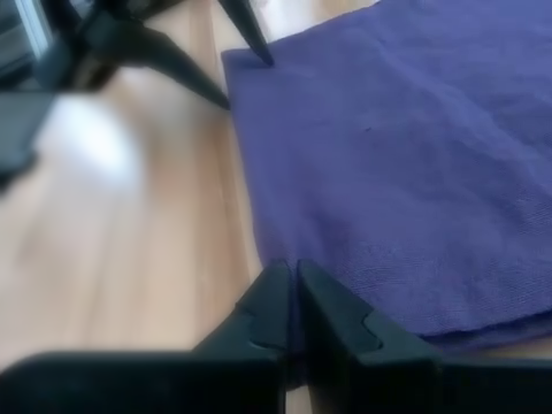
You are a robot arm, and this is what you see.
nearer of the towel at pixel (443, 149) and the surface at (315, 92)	towel at pixel (443, 149)
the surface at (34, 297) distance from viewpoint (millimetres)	174
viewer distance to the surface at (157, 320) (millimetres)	138
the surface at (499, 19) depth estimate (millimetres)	176
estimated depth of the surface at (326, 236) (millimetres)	126
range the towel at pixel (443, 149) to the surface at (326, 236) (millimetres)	52
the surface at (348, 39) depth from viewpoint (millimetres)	208
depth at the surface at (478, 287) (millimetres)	99
